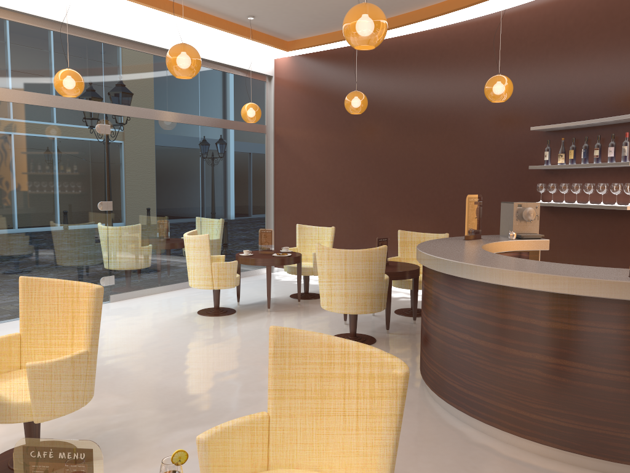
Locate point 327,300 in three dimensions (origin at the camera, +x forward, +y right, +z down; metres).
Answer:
(5.40, 0.12, 0.64)

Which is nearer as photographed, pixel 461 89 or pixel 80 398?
pixel 80 398

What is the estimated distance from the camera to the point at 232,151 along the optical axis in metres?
9.04

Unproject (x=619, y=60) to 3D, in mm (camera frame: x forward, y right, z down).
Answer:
(5548, 3100, -1786)

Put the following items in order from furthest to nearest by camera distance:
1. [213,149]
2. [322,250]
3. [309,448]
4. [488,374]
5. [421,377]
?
[213,149] > [322,250] > [421,377] > [488,374] > [309,448]

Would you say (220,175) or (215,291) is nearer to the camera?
(215,291)

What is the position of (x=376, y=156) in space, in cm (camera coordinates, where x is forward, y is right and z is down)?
(848, 96, -124)

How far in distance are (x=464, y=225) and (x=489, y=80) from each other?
2.26 m

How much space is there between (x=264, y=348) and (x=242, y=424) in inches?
128

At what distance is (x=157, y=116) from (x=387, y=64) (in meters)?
3.49

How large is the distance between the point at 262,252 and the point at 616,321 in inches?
194

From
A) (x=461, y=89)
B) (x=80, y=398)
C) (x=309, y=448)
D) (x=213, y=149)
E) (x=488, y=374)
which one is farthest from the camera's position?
(x=213, y=149)

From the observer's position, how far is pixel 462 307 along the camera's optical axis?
11.8 ft

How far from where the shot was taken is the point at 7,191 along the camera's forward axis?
6.19 metres

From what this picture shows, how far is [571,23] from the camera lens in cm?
608

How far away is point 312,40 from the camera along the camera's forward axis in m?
8.88

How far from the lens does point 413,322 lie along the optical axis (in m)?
6.32

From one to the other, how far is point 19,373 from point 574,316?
3221 mm

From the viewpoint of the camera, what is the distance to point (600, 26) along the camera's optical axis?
5751mm

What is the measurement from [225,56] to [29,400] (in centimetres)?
690

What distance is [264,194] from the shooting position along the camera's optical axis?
9.74 metres

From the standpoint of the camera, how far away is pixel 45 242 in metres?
6.58

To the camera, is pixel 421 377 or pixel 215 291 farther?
pixel 215 291
